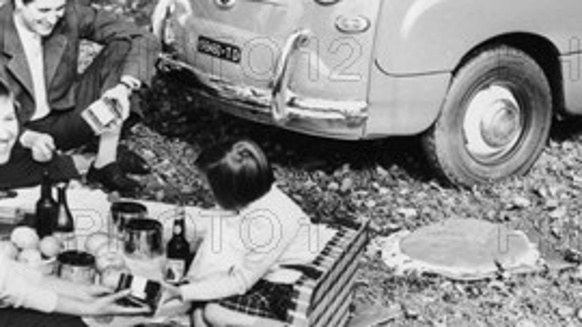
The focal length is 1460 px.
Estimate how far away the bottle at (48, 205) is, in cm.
618.4
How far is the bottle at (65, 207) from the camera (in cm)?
626.6
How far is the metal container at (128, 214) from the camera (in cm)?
637.9
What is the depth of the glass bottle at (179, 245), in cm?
603.1
